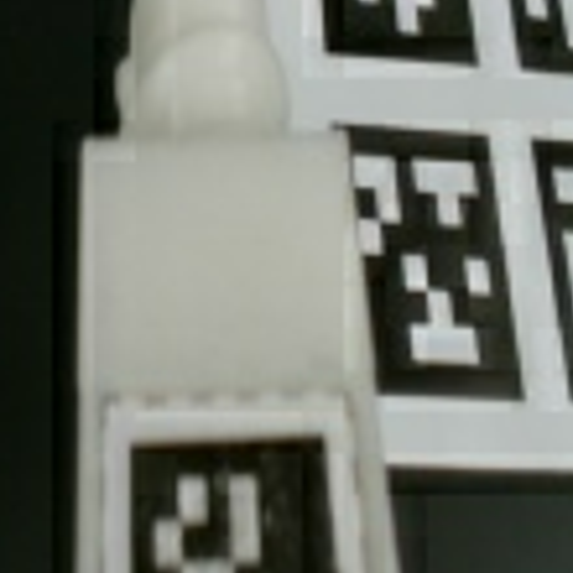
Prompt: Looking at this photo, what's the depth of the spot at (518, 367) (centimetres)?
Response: 22.9 cm.

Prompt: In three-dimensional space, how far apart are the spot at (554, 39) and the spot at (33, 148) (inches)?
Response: 6.2 in.

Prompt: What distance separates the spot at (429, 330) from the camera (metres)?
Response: 0.226 m.

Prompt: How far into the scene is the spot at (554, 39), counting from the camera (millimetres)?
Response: 265 mm.

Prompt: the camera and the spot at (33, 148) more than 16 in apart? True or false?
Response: False.

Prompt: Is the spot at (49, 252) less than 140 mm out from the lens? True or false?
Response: False.

